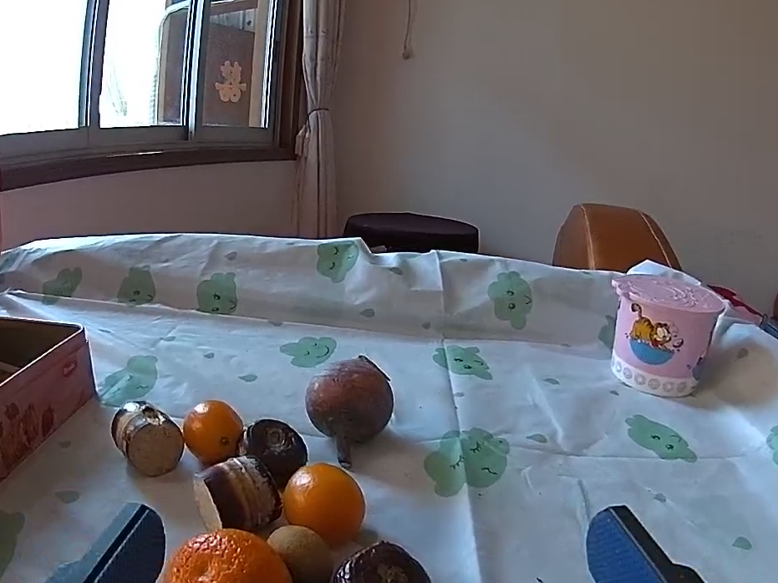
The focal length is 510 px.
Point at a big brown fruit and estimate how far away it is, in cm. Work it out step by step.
Pixel: (349, 402)
Endpoints: (326, 366), (376, 437)
Apparent span = sqrt((376 - 326)^2 + (437 - 366)^2) = 87 px
Physical span ≈ 4.8 cm
Distance from the camera = focal length * physical span / apparent span = 510 * 4.8 / 87 = 28.1 cm
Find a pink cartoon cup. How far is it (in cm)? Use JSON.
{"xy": [665, 337], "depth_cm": 36.4}
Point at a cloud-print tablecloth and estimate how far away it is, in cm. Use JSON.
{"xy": [536, 454], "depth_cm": 29.4}
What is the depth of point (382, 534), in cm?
22.6
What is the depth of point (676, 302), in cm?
36.1
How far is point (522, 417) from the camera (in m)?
0.336
